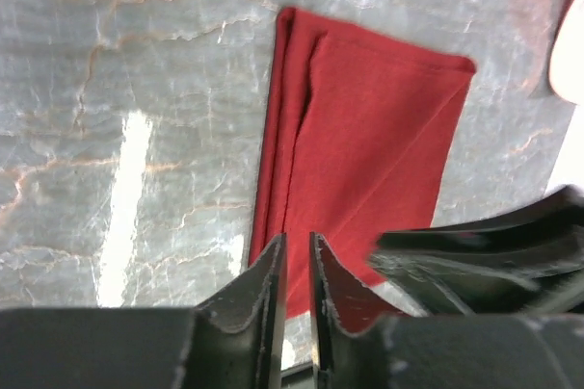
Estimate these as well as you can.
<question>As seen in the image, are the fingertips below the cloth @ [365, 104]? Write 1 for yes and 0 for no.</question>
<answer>1</answer>
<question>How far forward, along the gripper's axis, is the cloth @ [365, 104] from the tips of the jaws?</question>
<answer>182 millimetres</answer>
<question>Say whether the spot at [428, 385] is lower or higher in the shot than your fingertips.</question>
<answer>lower</answer>
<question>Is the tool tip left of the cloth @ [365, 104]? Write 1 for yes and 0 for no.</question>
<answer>1</answer>
